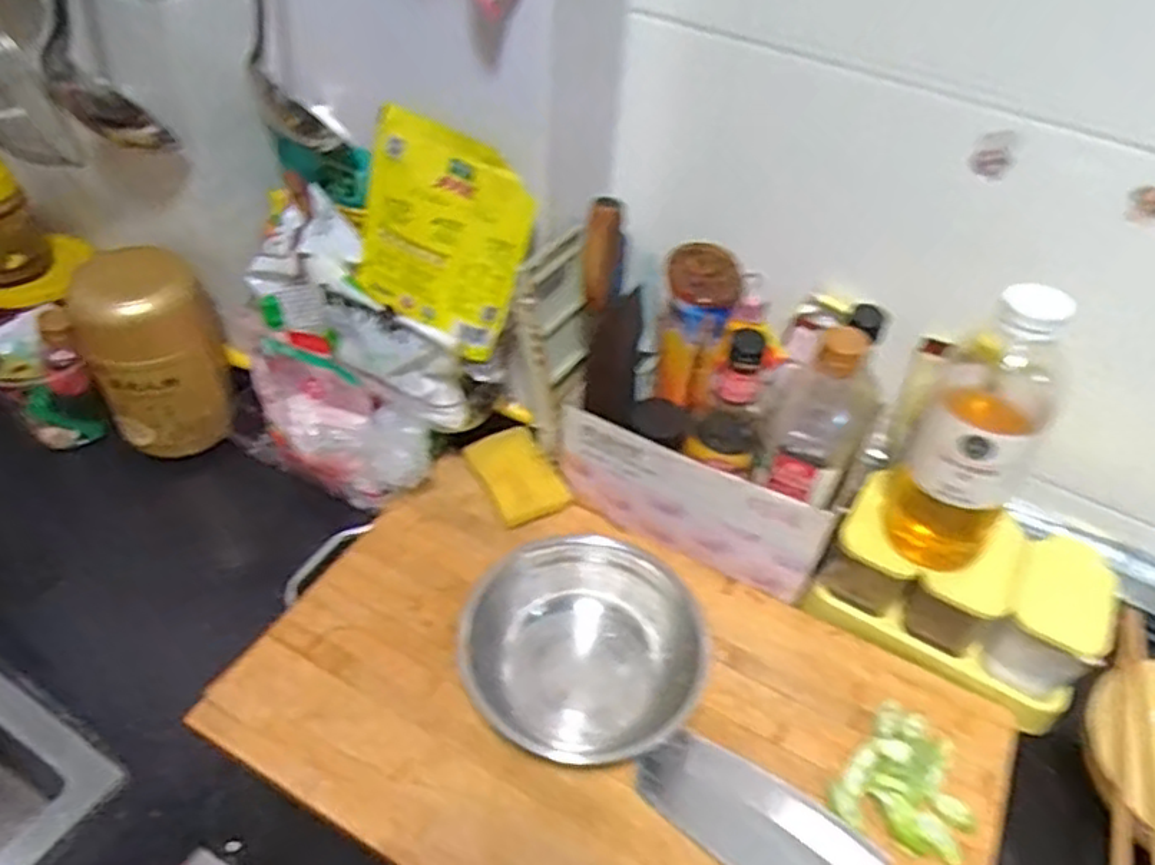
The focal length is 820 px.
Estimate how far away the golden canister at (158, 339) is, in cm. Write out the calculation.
Endpoints: (101, 250), (203, 452)
Actual size ~ 21.6 cm
Size in pixels = sqrt((203 - 101)**2 + (452 - 250)**2) = 226 px
Distance = focal length * actual size / size in pixels = 820 * 21.6 / 226 = 78.4 cm
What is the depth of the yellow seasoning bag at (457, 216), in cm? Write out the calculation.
Endpoints: (464, 133), (405, 317)
Actual size ~ 15.9 cm
Size in pixels = sqrt((464 - 405)**2 + (317 - 133)**2) = 193 px
Distance = focal length * actual size / size in pixels = 820 * 15.9 / 193 = 67.6 cm
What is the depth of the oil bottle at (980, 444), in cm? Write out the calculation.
Endpoints: (1053, 286), (909, 560)
Actual size ~ 23.2 cm
Size in pixels = sqrt((1053 - 909)**2 + (560 - 286)**2) = 310 px
Distance = focal length * actual size / size in pixels = 820 * 23.2 / 310 = 61.4 cm
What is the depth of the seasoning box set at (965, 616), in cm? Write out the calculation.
Endpoints: (843, 520), (1104, 665)
Actual size ~ 25.4 cm
Size in pixels = sqrt((1104 - 843)**2 + (665 - 520)**2) = 299 px
Distance = focal length * actual size / size in pixels = 820 * 25.4 / 299 = 69.7 cm
